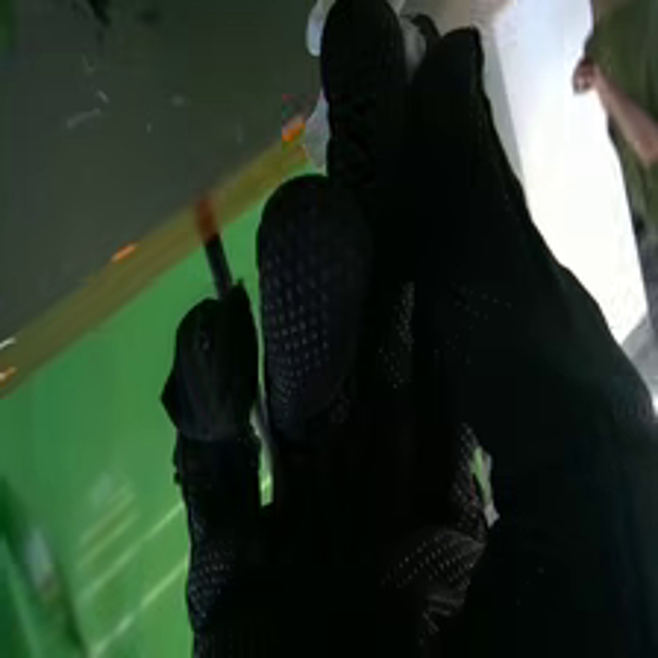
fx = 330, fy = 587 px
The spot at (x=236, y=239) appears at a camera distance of 423 mm.
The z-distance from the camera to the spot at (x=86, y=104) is 135 mm.
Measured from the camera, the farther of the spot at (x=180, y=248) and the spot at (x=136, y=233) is the spot at (x=180, y=248).
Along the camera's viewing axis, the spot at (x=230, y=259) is 420 mm out.
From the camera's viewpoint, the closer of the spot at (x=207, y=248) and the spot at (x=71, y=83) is the spot at (x=71, y=83).
